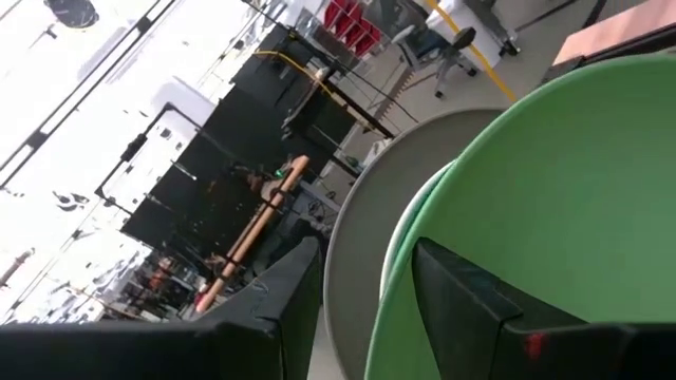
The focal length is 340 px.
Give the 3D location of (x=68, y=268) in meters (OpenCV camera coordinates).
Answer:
(-2.290, 0.633, 2.842)

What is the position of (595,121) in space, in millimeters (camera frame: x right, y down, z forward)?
(95, -27, 127)

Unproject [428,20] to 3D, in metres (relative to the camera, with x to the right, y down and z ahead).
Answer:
(0.679, -1.340, 2.634)

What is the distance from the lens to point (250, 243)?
87.85 inches

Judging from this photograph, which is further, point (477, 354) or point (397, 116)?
point (397, 116)

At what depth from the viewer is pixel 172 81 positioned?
9.152 feet

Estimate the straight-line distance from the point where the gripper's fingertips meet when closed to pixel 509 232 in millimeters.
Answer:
66

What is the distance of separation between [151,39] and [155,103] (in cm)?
52.0

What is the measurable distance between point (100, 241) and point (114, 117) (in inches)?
41.14

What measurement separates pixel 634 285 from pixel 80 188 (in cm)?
340.1

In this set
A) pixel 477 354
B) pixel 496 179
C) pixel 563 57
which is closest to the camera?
pixel 477 354

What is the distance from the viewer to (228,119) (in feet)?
8.93

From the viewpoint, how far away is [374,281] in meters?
0.23

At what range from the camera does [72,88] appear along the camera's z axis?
2.61 metres

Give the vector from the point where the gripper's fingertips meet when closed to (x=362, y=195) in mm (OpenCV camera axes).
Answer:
(5, -17, 125)

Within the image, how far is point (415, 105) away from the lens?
3.62 meters

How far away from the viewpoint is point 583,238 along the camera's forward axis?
0.467 ft

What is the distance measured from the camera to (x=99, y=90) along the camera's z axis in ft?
8.81

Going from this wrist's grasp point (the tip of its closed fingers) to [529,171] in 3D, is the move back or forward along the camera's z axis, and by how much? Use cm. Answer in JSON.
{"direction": "forward", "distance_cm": 2.3}

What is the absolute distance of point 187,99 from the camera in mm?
2851

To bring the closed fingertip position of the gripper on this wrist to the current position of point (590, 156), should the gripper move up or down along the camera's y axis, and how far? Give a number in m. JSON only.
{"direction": "up", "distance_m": 0.033}

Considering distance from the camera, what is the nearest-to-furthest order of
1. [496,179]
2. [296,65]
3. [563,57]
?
[496,179]
[563,57]
[296,65]

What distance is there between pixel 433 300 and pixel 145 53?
3.34 metres

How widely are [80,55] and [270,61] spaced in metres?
1.50

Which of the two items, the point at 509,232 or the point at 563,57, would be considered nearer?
the point at 509,232

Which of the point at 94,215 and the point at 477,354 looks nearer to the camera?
the point at 477,354

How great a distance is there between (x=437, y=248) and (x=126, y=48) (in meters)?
3.34
